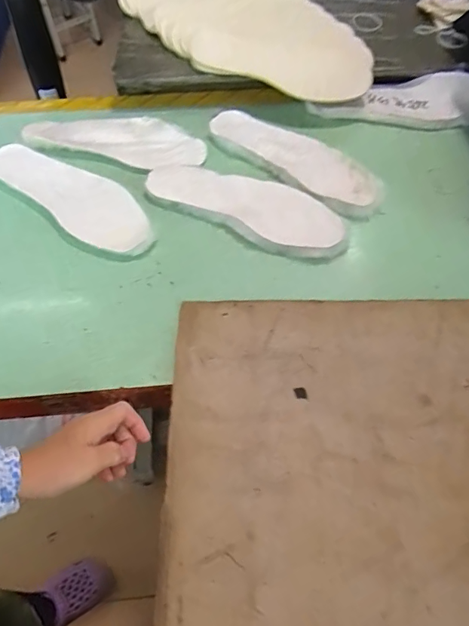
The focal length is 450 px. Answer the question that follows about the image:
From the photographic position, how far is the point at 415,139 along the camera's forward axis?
70.1cm

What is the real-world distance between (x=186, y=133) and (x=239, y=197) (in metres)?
0.156

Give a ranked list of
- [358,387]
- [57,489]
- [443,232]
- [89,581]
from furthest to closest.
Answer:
1. [89,581]
2. [443,232]
3. [358,387]
4. [57,489]

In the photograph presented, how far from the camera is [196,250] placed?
0.598 m

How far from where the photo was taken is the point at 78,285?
0.575 metres

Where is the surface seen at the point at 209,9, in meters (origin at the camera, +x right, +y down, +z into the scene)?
(-0.043, -0.528, 0.781)

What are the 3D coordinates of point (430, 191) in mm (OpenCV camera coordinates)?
(283, -174, 646)

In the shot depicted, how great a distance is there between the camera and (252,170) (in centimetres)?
66.9

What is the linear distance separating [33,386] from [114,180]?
0.308 meters

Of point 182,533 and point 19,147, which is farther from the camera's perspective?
point 19,147

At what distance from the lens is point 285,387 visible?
49.4 cm

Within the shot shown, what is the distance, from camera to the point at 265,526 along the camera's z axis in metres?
0.426

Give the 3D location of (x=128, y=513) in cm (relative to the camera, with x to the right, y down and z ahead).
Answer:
(-25.8, 48.9, 109.4)

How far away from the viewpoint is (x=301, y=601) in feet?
1.305

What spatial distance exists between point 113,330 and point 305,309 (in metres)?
0.233

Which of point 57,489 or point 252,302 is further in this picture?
point 252,302

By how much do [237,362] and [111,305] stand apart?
0.577ft

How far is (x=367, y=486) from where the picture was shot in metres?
0.446

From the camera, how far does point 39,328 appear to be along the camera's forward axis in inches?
21.38

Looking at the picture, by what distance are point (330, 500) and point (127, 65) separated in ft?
2.212

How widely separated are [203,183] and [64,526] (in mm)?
899

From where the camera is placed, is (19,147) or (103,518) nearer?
(19,147)

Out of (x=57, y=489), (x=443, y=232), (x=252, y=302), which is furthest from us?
(x=443, y=232)
